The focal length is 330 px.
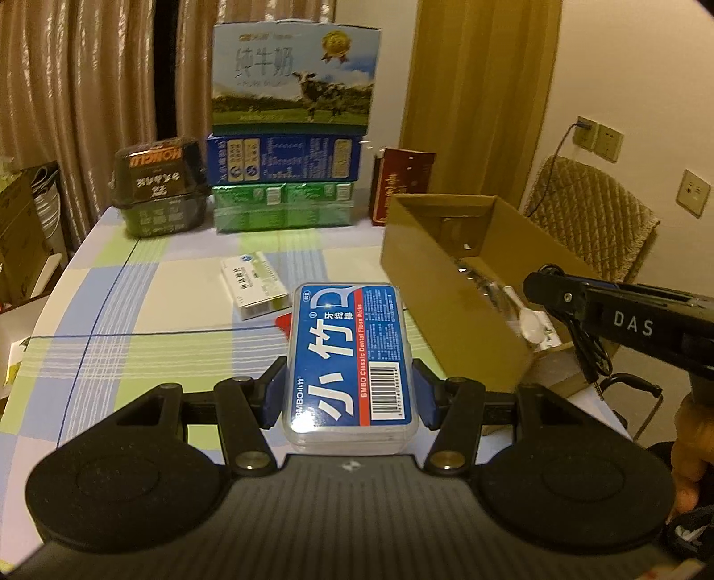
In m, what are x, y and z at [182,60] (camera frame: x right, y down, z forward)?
(-0.732, -0.978, 1.071)

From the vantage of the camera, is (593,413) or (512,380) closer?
(512,380)

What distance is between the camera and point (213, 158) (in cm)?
51.7

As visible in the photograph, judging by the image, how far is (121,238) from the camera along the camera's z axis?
557 mm

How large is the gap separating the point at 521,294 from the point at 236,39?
628mm

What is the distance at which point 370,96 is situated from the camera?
20.09 inches

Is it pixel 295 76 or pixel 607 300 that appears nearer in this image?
pixel 607 300

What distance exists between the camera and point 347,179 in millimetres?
607

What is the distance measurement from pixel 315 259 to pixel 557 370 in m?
0.410

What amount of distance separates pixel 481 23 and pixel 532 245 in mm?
642

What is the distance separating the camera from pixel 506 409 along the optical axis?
3.49 inches

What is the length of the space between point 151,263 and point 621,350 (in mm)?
1150

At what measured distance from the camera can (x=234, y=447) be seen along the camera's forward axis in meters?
0.065

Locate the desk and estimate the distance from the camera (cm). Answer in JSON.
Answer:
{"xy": [134, 312], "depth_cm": 41.2}

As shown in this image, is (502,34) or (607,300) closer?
(607,300)

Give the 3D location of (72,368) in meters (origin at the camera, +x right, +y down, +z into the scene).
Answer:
(-0.365, 0.111, 0.314)

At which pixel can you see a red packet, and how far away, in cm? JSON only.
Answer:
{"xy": [281, 321], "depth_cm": 43.1}

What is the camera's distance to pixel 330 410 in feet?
0.397

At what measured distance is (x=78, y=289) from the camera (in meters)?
0.427

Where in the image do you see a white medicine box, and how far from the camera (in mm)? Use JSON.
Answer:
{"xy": [258, 285], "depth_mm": 454}
